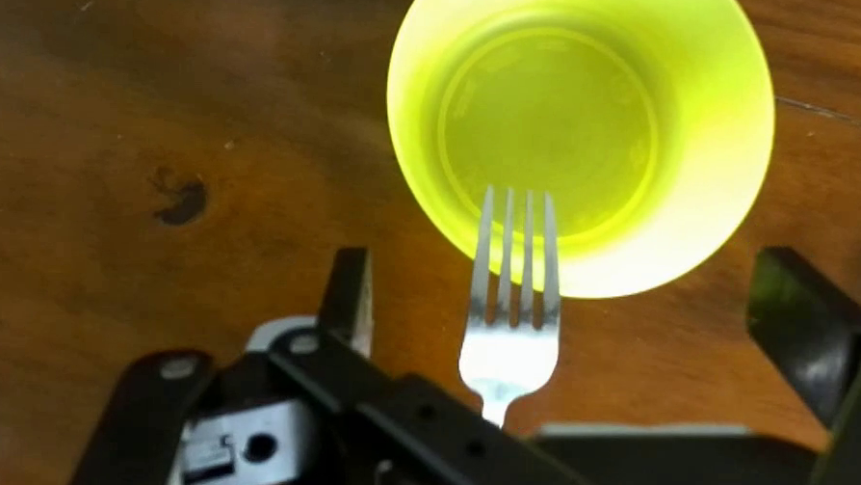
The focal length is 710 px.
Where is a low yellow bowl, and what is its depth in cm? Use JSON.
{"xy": [706, 149], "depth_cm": 23.6}
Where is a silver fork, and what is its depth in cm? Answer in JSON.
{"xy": [509, 357], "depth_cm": 20.3}
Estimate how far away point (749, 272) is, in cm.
26.0
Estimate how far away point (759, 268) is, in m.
0.157
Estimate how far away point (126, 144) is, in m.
0.252
